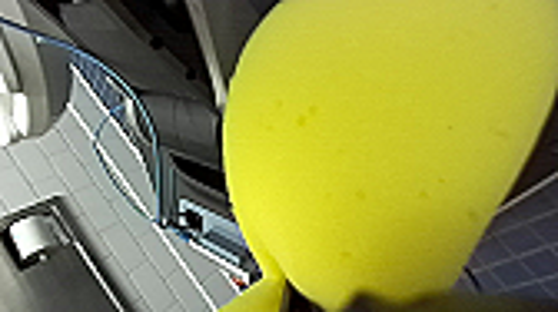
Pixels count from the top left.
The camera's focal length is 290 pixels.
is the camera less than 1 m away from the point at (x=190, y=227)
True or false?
true
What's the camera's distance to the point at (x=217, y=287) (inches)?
41.9 in
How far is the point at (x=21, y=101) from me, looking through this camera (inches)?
18.7 in
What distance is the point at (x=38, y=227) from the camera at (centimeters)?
90.6 cm
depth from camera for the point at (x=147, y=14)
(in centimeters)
18.3 cm
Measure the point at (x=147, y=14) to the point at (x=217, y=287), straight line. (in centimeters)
105.2 cm
